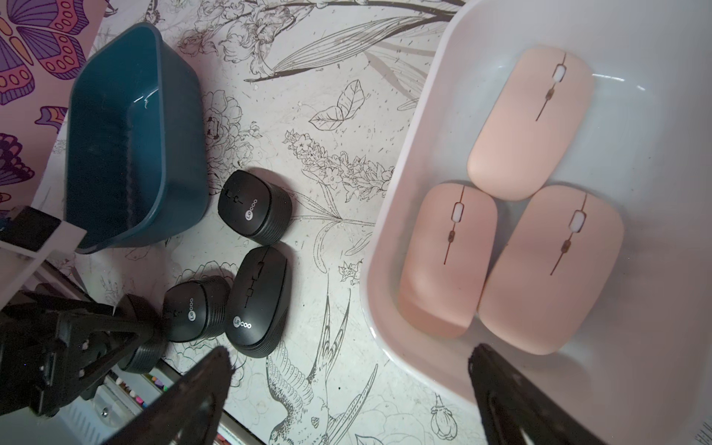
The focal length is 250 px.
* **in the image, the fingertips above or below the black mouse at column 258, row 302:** below
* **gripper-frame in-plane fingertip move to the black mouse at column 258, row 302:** 0.09 meters to the left, 0.08 meters down
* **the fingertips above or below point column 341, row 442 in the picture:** above
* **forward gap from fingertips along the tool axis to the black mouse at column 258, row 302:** 0.11 meters
